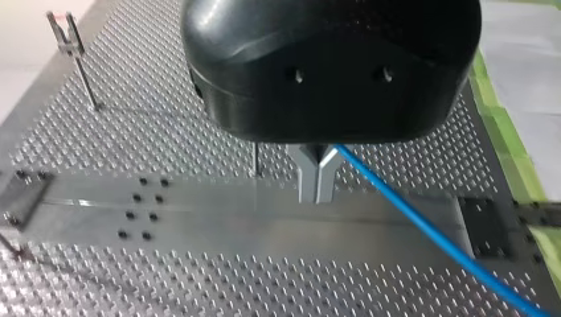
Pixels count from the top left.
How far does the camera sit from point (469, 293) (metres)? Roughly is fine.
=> 0.48 m
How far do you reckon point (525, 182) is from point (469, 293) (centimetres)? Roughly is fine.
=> 23 cm
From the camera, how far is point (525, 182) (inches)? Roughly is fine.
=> 24 in
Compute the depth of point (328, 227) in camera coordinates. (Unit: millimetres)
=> 533 mm
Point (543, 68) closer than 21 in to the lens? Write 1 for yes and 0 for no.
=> 0
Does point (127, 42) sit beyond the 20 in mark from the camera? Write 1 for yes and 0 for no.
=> 1
